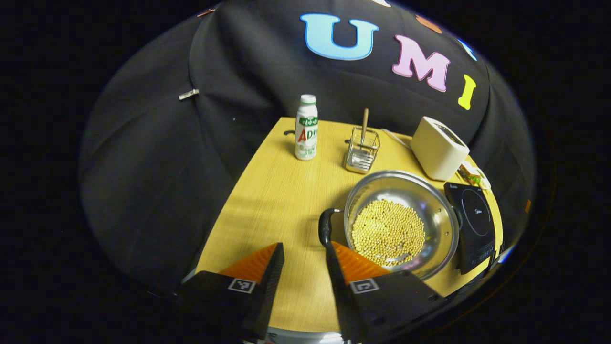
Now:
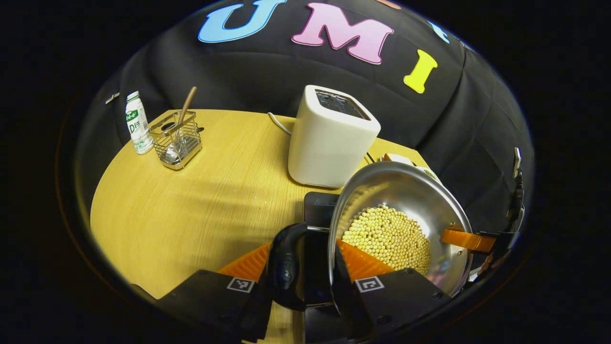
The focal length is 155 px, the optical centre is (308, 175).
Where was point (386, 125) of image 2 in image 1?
hidden
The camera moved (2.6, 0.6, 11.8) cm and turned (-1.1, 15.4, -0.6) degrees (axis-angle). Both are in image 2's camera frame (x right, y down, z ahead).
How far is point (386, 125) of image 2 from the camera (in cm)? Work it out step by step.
Match in image 1: hidden, so can't triangulate
Estimated depth ≈ 68.9 cm
